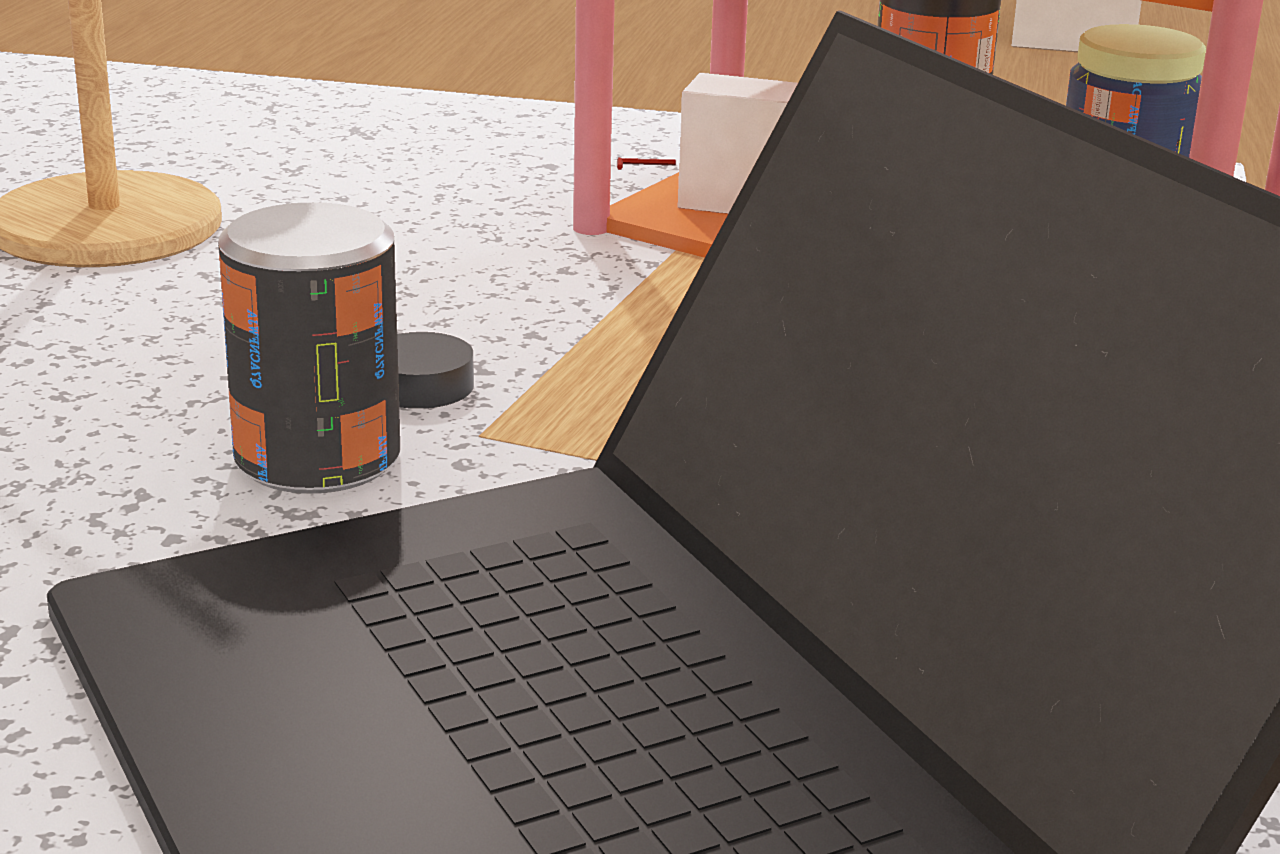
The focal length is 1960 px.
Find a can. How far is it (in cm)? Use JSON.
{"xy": [311, 345], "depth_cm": 81.7}
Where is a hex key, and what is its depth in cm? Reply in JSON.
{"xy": [644, 162], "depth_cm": 126.6}
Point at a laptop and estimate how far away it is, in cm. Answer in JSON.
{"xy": [797, 540], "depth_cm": 74.2}
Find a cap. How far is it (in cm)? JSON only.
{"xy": [433, 369], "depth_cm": 92.9}
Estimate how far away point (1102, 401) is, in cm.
64.9
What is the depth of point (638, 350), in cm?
99.8
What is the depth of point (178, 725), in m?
0.672
